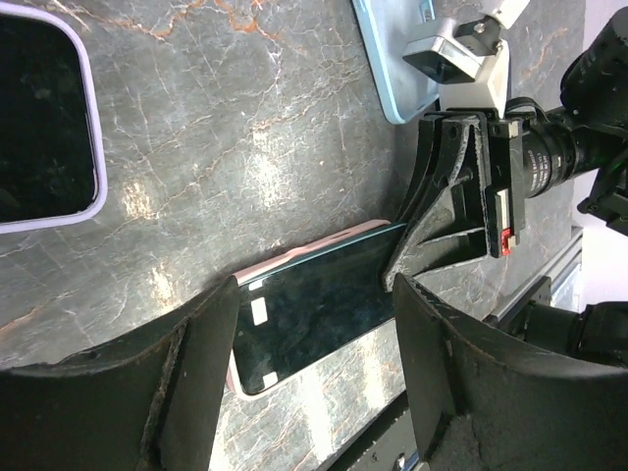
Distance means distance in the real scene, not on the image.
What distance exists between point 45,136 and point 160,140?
4.8cm

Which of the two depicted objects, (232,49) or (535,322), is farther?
(535,322)

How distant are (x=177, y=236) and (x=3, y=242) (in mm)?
67

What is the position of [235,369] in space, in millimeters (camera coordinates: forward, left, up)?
(211, 47, -73)

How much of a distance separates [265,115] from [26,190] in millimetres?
120

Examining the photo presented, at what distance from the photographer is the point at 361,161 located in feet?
0.90

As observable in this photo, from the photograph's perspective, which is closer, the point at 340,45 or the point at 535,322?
the point at 340,45

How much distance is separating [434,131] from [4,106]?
0.757 ft

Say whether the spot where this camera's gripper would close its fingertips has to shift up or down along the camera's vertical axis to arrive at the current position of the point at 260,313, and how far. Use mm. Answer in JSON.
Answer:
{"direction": "down", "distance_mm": 24}

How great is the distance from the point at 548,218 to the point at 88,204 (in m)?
0.61

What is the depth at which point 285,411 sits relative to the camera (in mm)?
254

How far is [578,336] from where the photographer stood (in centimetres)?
46.7

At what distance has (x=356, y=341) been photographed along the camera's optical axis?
0.973ft

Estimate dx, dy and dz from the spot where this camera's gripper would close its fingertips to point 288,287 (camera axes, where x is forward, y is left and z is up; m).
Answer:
(0.075, 0.016, -0.011)

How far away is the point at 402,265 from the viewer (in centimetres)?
26.6

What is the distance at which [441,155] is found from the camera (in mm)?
256

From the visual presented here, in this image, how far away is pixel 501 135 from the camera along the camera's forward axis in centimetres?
23.3

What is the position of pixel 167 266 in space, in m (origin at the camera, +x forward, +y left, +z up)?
(0.188, 0.074, -0.014)

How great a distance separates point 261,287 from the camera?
0.21 m

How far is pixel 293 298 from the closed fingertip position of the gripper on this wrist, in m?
0.08

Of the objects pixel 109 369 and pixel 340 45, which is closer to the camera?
pixel 109 369

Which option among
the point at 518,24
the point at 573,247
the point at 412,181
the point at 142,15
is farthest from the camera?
the point at 573,247

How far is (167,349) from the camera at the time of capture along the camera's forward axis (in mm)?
82

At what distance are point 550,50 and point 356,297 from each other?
47.0 centimetres

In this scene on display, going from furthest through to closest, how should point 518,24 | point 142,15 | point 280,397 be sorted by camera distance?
point 518,24
point 280,397
point 142,15

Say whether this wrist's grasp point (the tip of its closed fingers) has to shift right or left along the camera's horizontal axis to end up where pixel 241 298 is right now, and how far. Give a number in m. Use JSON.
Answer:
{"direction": "left", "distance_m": 0.040}

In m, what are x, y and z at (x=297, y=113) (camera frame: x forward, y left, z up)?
(0.230, 0.013, 0.074)
